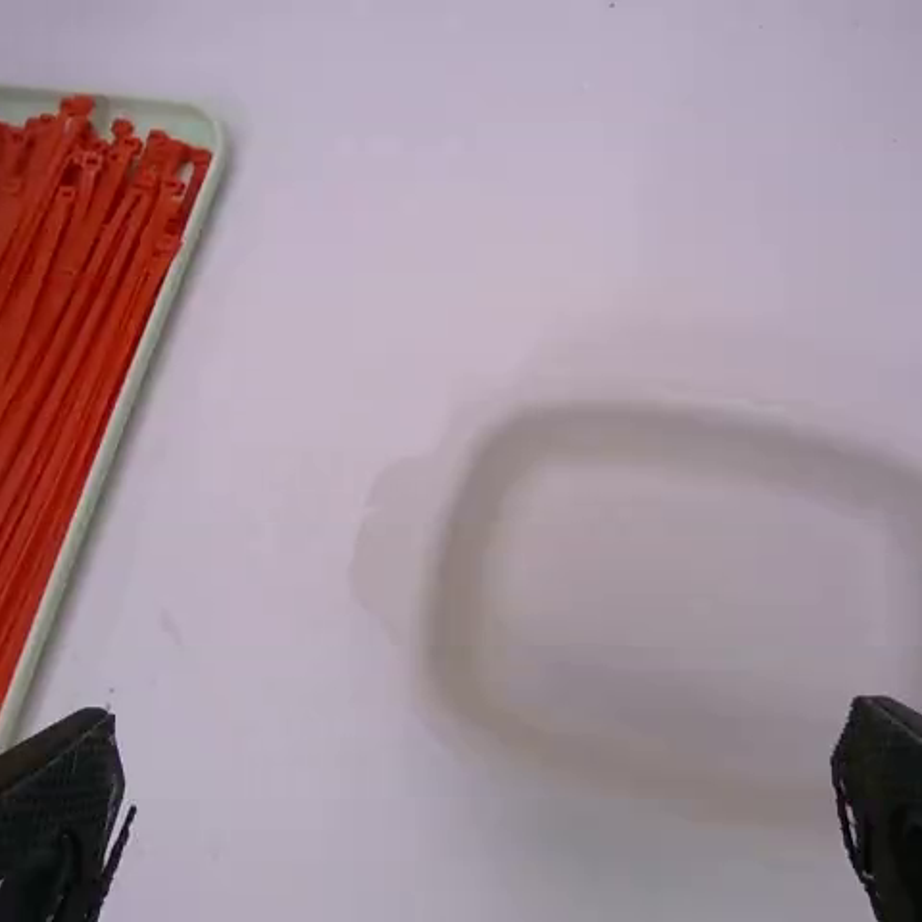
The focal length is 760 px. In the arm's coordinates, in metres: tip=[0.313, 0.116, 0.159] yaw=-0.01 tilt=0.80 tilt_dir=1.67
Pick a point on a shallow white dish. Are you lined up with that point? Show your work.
Shallow white dish: pixel (707, 596)
Spot straight below the gripper: (545, 739)
Gap right in the image ≈ 0.062 m
Gap up in the image ≈ 0.051 m
Image right, in the arm's axes = (cos(yaw), sin(yaw)) = (cos(-0.01), sin(-0.01)) = (1.000, -0.010)
Image up, in the arm's axes = (-sin(yaw), cos(yaw)) = (0.010, 1.000)
Move = gap right × image right + gap up × image up = 0.062 × (1.000, -0.010) + 0.051 × (0.010, 1.000) = (0.063, 0.050) m
New position = tip + move = (0.313, 0.116) + (0.063, 0.050) = (0.376, 0.166) m
Distance to move = √(0.063² + 0.050²) = 0.080 m
Lined up (within 0.02 m)? 0.080 ≥ 0.02, so no
